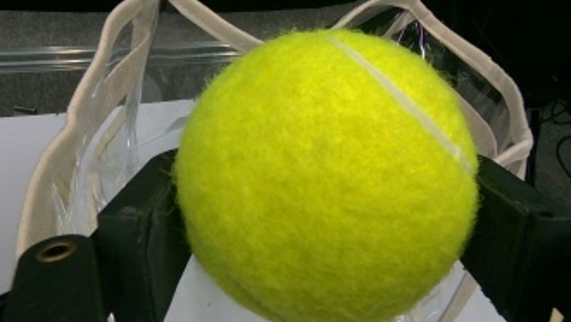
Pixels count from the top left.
<question>How far from the camera would you say the point at column 190, row 171 is?
(a) 0.9 cm (b) 1.8 cm (c) 3.6 cm (d) 7.4 cm</question>
<answer>(d) 7.4 cm</answer>
<question>How far from the camera would you say the point at column 364, row 104 is?
(a) 1.9 cm (b) 2.9 cm (c) 6.4 cm (d) 4.3 cm</question>
<answer>(c) 6.4 cm</answer>
<question>How far from the camera would you say the point at column 164, row 190 is?
(a) 7.7 cm (b) 2.3 cm (c) 14.2 cm (d) 4.2 cm</question>
<answer>(a) 7.7 cm</answer>
<question>How far from the camera would you say the point at column 106, row 167 is?
(a) 9.2 cm (b) 32.3 cm (c) 17.2 cm (d) 60.3 cm</question>
<answer>(b) 32.3 cm</answer>
<question>How far from the camera would you say the point at column 250, row 83 is?
(a) 2.1 cm (b) 7.1 cm (c) 4.7 cm (d) 3.1 cm</question>
<answer>(b) 7.1 cm</answer>
<question>How far from the camera would you say the point at column 302, row 159 is?
(a) 3.0 cm (b) 27.6 cm (c) 6.3 cm (d) 13.1 cm</question>
<answer>(c) 6.3 cm</answer>
<question>What's the spatial distance between the point at column 250, row 83 and the point at column 302, row 159? In centimetres, please.</question>
<answer>1.9 cm</answer>
